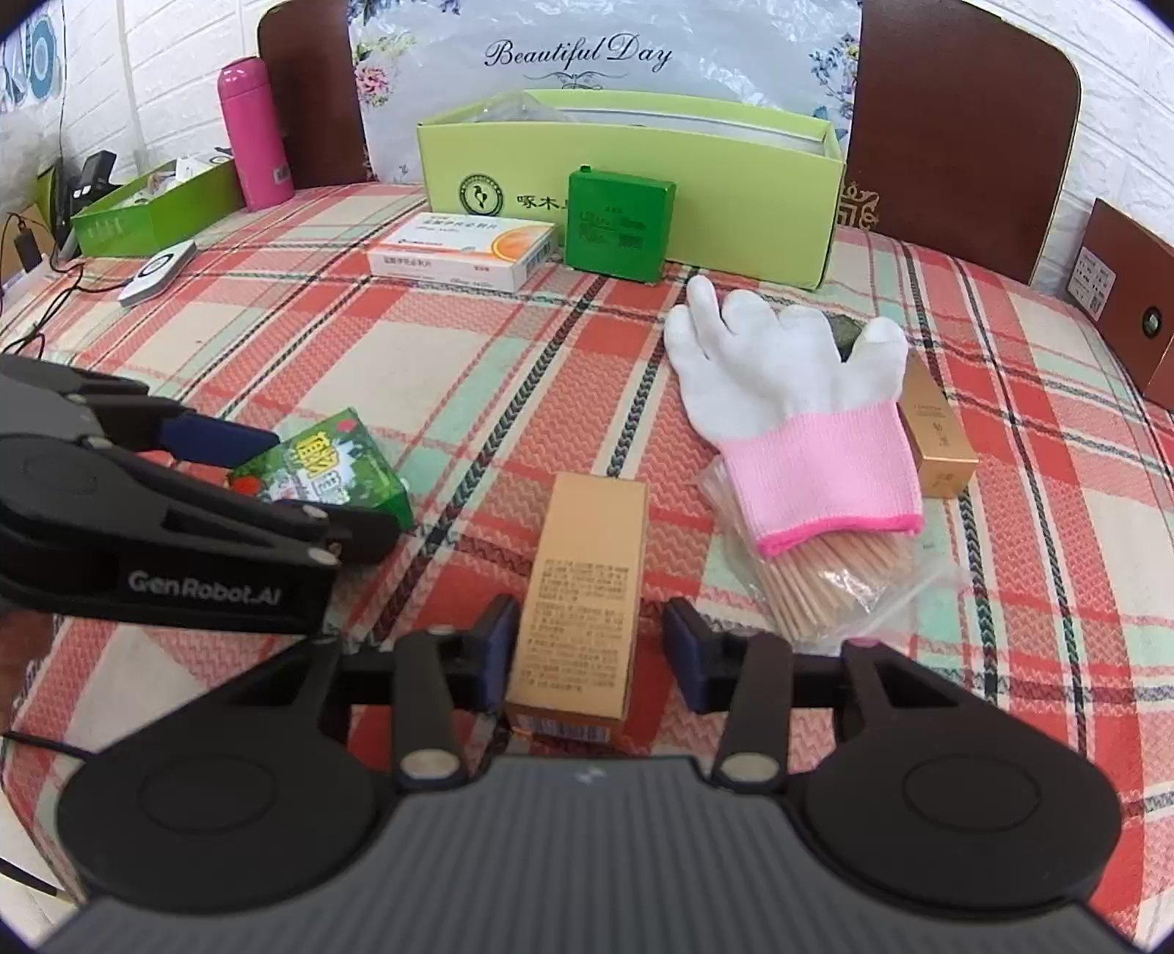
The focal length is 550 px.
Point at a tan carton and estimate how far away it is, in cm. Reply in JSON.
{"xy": [582, 588], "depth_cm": 13.3}
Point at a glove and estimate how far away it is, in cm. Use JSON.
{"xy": [793, 397], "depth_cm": 20.0}
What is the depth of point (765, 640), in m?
0.091
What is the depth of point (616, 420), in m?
0.229
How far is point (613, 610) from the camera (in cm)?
12.9
